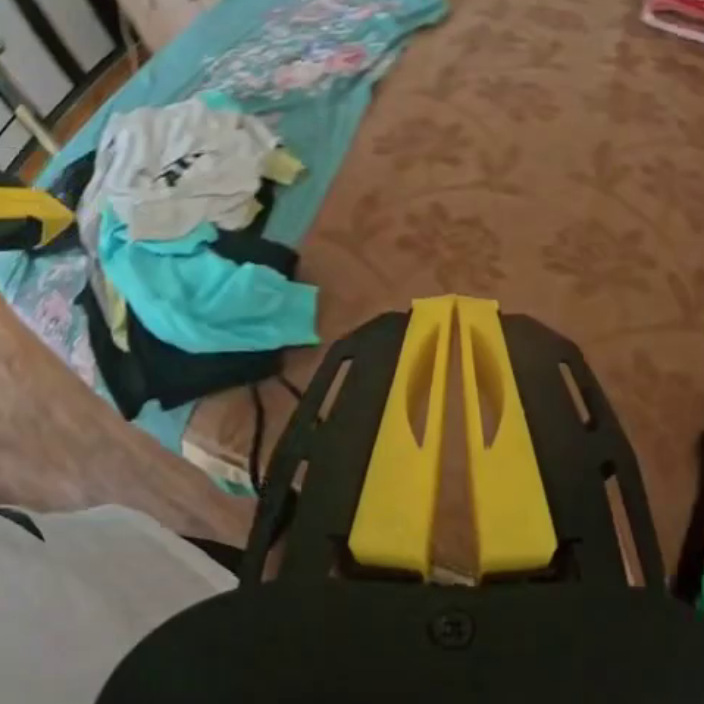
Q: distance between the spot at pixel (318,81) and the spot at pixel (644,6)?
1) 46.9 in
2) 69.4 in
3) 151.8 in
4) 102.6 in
1
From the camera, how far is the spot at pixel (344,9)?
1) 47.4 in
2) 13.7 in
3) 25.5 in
1
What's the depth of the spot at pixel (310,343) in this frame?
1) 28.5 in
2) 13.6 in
1
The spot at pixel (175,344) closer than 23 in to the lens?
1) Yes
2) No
2
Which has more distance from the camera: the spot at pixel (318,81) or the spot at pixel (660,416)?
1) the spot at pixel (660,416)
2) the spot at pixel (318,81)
2
